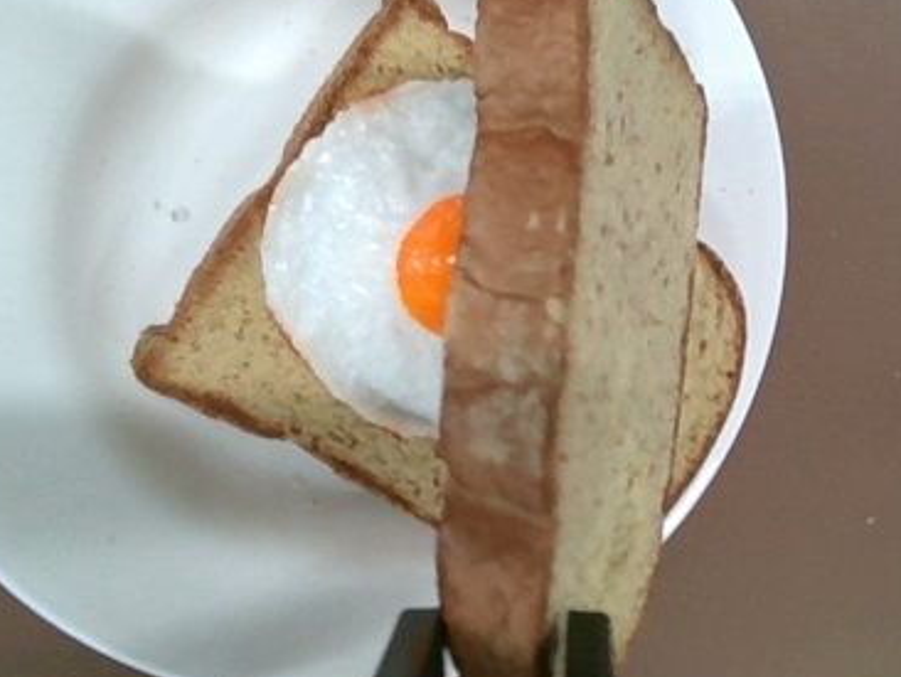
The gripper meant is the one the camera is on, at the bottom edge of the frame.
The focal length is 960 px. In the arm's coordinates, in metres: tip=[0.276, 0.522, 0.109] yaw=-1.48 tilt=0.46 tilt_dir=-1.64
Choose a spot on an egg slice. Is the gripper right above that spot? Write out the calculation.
Egg slice: at (360, 306)
Where the gripper would land: (375, 503)
Offset right in the image ≈ -0.002 m
Offset up in the image ≈ 0.051 m
Image right, in the arm's axes = (cos(yaw), sin(yaw)) = (cos(-1.48), sin(-1.48)) = (0.091, -0.996)
Image up, in the arm's axes = (-sin(yaw), cos(yaw)) = (0.996, 0.091)
Move = offset right · image right + offset up · image up = -0.002 · (0.091, -0.996) + 0.051 · (0.996, 0.091) = (0.051, 0.007) m
Goal = tip + move = (0.276, 0.522) + (0.051, 0.007) = (0.327, 0.529) m
Distance to move = √(0.051² + 0.007²) = 0.051 m
Lined up (within 0.02 m)? 0.051 ≥ 0.02, so no
